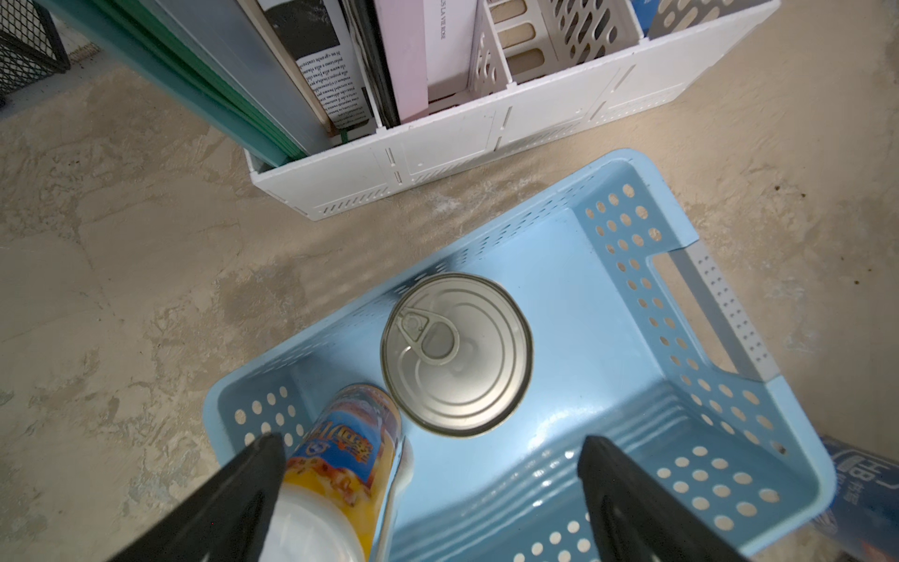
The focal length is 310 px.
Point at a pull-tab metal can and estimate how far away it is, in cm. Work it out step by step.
Position in the image: (454, 352)
Opposite edges: (381, 346), (532, 363)
Apparent size = sqrt((532 - 381)^2 + (363 - 346)^2) = 152 px
Actual size: about 7.2 cm
Distance = focal length * actual size / apparent size = 310 * 7.2 / 152 = 14.7 cm
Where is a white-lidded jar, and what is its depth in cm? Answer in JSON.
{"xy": [350, 438], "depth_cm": 17.1}
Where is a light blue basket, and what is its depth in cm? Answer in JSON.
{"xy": [720, 316], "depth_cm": 17.6}
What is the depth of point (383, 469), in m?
0.174
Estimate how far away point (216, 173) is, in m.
0.275
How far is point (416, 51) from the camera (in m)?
0.140
